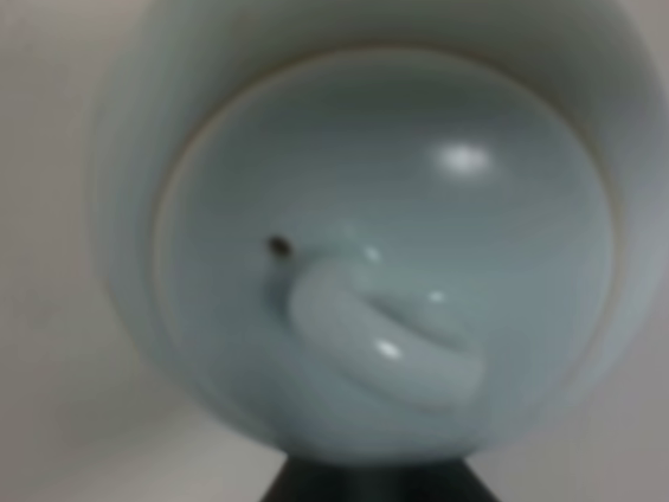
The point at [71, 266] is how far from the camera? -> Roughly 16.4 cm.
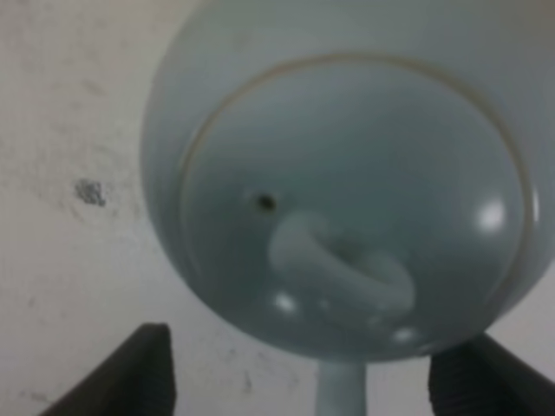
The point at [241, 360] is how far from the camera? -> Roughly 18.7 cm.
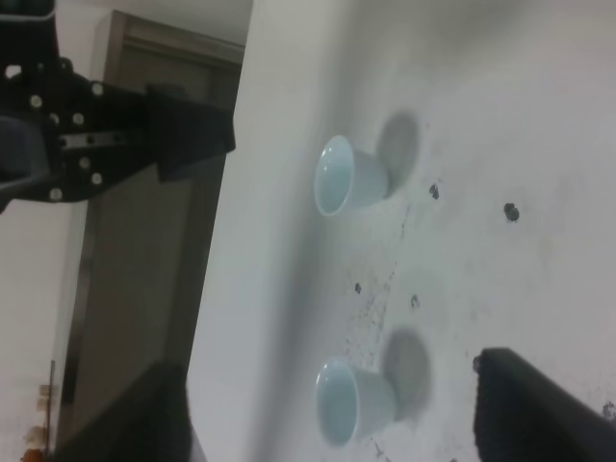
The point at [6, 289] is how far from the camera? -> Roughly 159.8 cm.
